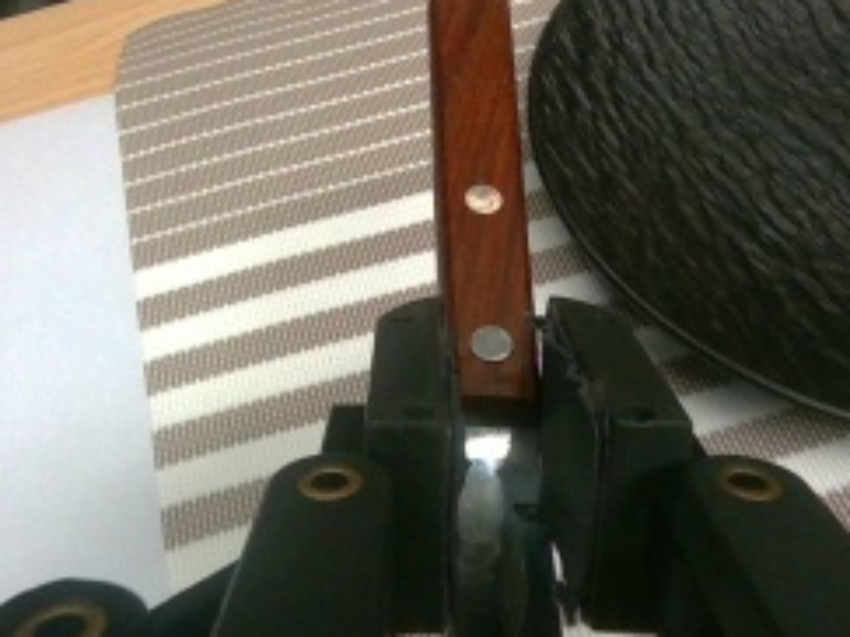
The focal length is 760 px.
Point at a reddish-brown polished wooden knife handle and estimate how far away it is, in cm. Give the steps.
Pixel: (477, 120)
Edges: (439, 197), (523, 191)
Size in pixels = sqrt((523 - 439)^2 + (197 - 191)^2) = 84 px
Real size ≈ 1.2 cm
Distance = focal length * real size / size in pixels = 760 * 1.2 / 84 = 10.9 cm
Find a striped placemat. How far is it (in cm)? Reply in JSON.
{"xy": [271, 99], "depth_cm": 26.9}
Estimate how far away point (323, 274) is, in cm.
22.8
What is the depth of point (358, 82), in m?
0.270
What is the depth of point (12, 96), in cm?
31.3
